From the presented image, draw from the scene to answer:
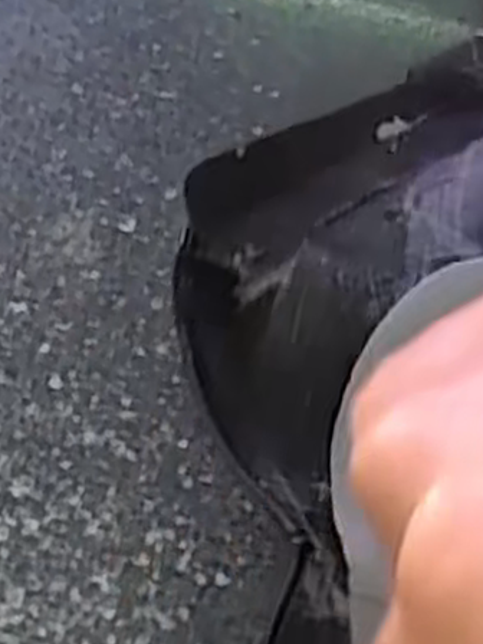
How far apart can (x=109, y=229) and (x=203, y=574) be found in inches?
3.61

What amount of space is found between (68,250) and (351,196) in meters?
0.07

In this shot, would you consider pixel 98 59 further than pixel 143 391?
Yes

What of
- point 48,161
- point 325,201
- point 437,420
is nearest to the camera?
point 437,420

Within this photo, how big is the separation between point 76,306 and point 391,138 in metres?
0.09

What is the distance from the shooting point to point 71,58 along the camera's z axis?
30.9cm

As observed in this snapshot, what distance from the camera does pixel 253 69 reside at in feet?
1.01

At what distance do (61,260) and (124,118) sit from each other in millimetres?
47

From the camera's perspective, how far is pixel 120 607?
0.24 meters

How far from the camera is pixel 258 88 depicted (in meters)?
0.31

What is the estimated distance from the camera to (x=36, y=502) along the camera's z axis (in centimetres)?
25.4

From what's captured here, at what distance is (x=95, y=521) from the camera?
25.3 cm

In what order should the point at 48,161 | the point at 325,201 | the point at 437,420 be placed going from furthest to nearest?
the point at 48,161
the point at 325,201
the point at 437,420

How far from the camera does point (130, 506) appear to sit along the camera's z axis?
25.4cm

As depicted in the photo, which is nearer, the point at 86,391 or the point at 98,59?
the point at 86,391

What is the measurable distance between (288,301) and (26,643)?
9.4 centimetres

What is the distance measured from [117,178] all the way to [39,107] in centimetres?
3.3

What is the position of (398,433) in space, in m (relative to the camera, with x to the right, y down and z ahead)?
(0.020, 0.014, 0.143)

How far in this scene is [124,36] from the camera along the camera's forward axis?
0.31 m

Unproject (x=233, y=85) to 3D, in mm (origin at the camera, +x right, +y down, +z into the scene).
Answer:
(-2, -67, 306)

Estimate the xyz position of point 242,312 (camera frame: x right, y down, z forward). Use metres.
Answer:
(0.000, -0.002, 0.236)

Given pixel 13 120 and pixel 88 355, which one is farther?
pixel 13 120

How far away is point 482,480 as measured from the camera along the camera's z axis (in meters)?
0.13
